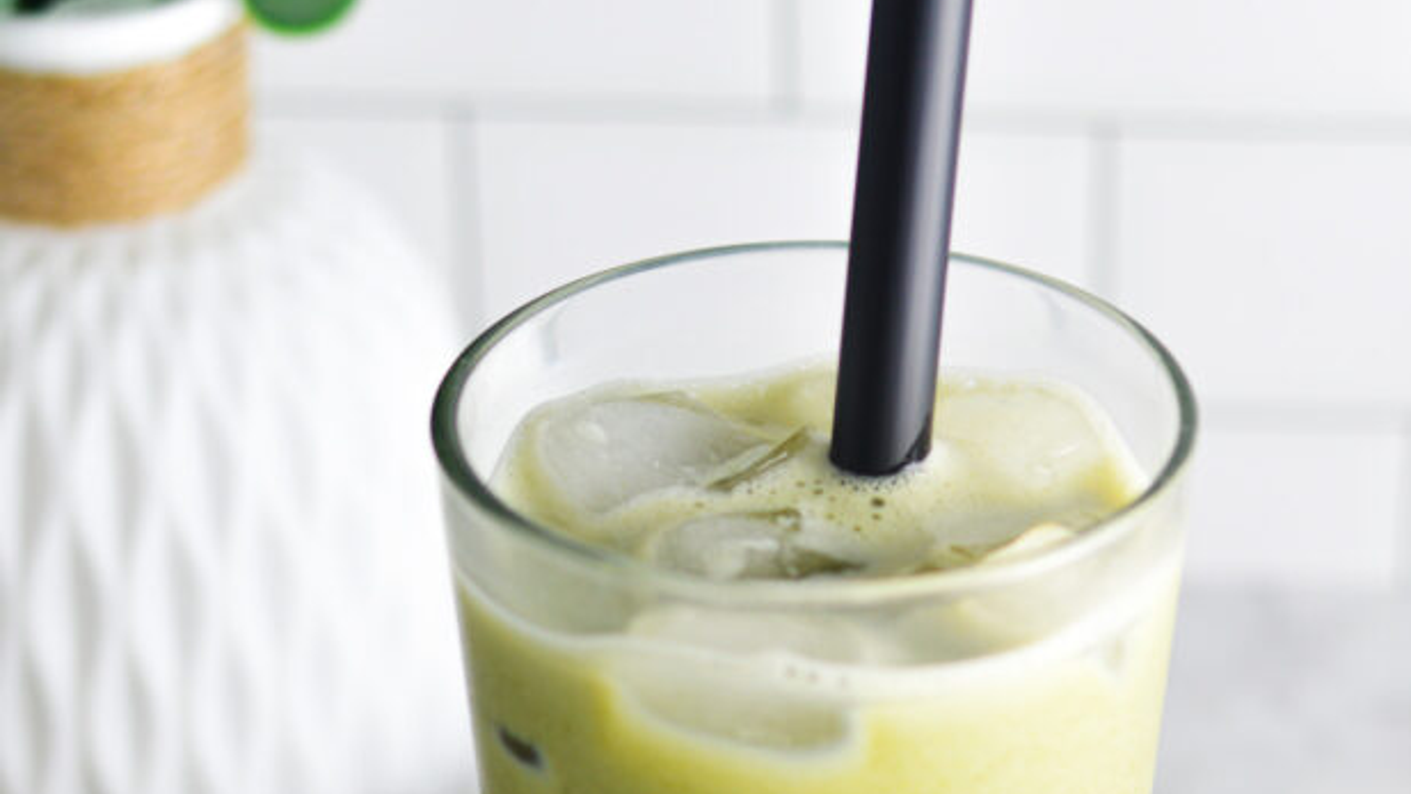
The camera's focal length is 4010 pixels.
- Is the separation between the glass rim and the camera under 74 centimeters? Write 1 for yes and 0 for no.
- 1
- Please tell me the depth of the black straw as seen from the camera. A rough figure will do.
- Approximately 46 centimeters.
- Relative to the camera, is the spot at pixel x=186, y=618 nearer than the ice cube at x=630, y=449? Write 1 for yes and 0 for no.
- 0
- Out of the spot at pixel x=625, y=767 and the spot at pixel x=10, y=570, which is closer in?
- The spot at pixel x=625, y=767 is nearer the lens.
